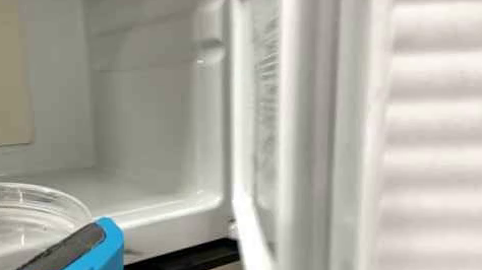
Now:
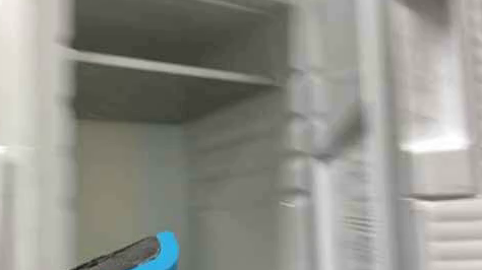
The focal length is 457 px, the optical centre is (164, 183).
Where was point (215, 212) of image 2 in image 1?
[119, 74]
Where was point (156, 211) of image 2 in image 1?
[47, 73]
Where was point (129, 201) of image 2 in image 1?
[10, 58]
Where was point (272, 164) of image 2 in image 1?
[185, 7]
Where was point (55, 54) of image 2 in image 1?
out of view
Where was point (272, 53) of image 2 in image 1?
out of view
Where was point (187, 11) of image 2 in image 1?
out of view
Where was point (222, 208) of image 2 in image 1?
[127, 68]
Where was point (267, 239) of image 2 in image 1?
[178, 105]
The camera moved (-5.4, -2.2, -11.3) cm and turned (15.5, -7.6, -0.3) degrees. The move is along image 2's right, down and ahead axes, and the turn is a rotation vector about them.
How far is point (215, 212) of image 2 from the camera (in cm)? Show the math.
Same point in image 1: (119, 74)
Lens distortion: small
Corrected for the turn = (119, 74) rotated by (-15.5, 7.6, 0.3) degrees = (181, 200)
Shift in x = 181 - 215 = -34 px
Pixels from centre = 181 - 164 = 17 px
Depth = (focal length × move right - pixels from centre × move ahead) / shift = (457 × (-5.4) - 17 × (-11.3)) / (-34) = (-2467.8 - (-192.1)) / (-34) = -2275.7 / (-34) = 66.9 cm
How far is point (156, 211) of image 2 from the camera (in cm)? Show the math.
Same point in image 1: (47, 73)
Lens distortion: small
Corrected for the turn = (47, 73) rotated by (-15.5, 7.6, 0.3) degrees = (113, 200)
Shift in x = 113 - 156 = -43 px
Pixels from centre = 113 - 164 = -51 px
Depth = (focal length × move right - pixels from centre × move ahead) / shift = (457 × (-5.4) - (-51) × (-11.3)) / (-43) = (-2467.8 - 576.3) / (-43) = -3044.1 / (-43) = 70.8 cm
